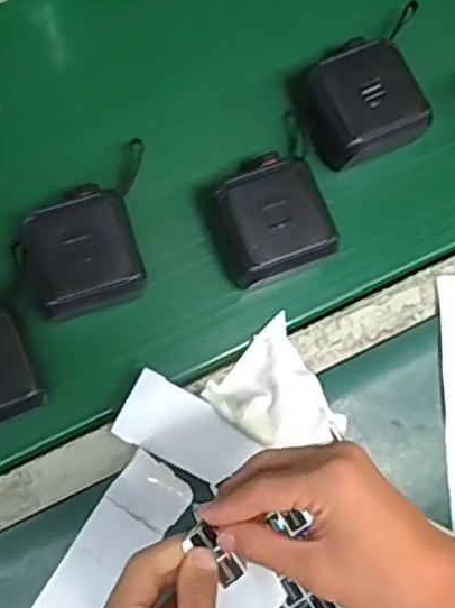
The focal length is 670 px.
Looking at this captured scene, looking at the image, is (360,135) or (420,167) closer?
(360,135)

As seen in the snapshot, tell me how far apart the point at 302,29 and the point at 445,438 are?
1.632 feet

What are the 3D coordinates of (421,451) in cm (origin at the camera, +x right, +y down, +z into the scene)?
(15.8, 12.1, 58.6)

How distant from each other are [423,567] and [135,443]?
0.253 meters

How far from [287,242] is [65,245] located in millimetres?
179

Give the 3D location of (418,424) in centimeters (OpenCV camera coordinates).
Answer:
(15.7, 9.9, 59.0)

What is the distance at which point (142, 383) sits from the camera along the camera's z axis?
21.41 inches

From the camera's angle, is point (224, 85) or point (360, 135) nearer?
point (360, 135)

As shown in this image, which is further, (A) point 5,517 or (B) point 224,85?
(B) point 224,85

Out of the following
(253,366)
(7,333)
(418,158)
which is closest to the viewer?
(7,333)

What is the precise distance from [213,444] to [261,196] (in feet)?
0.675

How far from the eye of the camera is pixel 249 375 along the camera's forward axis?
1.868 ft

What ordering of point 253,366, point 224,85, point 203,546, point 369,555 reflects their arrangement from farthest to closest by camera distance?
point 224,85 > point 253,366 > point 203,546 > point 369,555

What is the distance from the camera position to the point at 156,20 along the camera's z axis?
808 mm

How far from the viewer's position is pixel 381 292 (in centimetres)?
60.5

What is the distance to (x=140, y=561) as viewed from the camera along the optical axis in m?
0.385

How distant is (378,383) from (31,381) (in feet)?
0.945

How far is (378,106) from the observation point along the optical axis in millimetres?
583

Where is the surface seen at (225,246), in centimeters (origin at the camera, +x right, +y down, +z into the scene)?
(-0.3, -5.0, 57.6)

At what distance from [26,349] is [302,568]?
0.912 feet

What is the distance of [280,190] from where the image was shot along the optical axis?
556mm

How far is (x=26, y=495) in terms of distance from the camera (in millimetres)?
544

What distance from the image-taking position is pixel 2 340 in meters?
0.519
